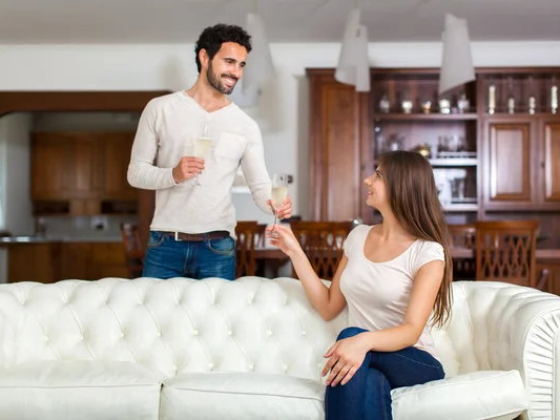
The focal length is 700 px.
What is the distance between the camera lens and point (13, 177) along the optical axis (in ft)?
26.7

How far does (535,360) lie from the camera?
2.01 meters

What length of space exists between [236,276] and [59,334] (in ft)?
6.95

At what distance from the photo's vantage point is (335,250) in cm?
425

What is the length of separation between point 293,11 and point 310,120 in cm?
108

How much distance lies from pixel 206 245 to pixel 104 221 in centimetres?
652

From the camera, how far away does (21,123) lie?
8.37m

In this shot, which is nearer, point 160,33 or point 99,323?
point 99,323

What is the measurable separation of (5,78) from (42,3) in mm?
1581

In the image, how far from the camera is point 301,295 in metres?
2.47

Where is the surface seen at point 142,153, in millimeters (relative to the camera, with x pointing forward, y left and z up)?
(2580, 502, 205)

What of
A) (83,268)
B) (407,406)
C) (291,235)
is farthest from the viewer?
(83,268)

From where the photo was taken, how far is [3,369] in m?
2.29

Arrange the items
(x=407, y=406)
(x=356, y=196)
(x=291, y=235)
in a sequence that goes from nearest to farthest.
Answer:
(x=407, y=406) < (x=291, y=235) < (x=356, y=196)

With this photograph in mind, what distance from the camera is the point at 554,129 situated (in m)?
6.13

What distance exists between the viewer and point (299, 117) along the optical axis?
6.53m

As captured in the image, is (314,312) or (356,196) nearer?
(314,312)

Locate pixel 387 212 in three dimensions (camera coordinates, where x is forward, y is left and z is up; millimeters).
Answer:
(2176, -332, -8)

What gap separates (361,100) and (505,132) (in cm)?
130

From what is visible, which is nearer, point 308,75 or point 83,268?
point 308,75

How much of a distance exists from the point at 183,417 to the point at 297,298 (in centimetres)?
60

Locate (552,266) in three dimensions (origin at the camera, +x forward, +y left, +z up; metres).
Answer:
(5.64, -2.19, -0.45)

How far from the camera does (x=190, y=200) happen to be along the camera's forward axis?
8.35 feet
